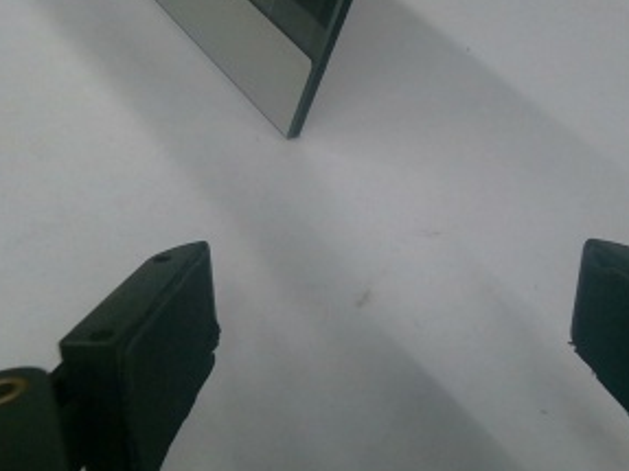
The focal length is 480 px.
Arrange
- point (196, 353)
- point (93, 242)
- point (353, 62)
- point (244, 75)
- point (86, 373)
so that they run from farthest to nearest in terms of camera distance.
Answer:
point (353, 62)
point (244, 75)
point (93, 242)
point (196, 353)
point (86, 373)

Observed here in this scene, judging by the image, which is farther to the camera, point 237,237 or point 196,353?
point 237,237

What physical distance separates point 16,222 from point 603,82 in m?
0.24

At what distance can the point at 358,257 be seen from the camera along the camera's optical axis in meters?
0.14

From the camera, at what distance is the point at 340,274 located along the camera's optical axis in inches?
5.32

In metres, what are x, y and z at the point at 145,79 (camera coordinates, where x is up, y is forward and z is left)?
(0.053, 0.166, 0.057)

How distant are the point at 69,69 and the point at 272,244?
9.4 cm

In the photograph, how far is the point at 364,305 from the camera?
0.13m

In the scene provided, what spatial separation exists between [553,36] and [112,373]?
0.823ft

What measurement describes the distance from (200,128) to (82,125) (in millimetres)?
35

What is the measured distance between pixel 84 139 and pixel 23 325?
0.06 meters

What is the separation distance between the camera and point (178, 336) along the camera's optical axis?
0.08 m

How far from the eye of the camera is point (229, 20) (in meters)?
0.16

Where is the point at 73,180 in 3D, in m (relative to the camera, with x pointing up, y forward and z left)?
(0.015, 0.139, 0.067)

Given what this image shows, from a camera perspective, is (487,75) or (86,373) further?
(487,75)

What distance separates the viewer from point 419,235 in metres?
0.15

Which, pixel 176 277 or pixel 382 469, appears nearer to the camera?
pixel 176 277

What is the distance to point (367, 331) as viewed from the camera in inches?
4.98

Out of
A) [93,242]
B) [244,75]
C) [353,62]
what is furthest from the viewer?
[353,62]

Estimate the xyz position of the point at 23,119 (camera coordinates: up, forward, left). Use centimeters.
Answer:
(3.5, 14.8, 8.7)

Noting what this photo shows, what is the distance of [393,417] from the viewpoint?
0.12 m

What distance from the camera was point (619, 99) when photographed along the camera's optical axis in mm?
207

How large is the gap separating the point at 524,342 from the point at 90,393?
0.11 m
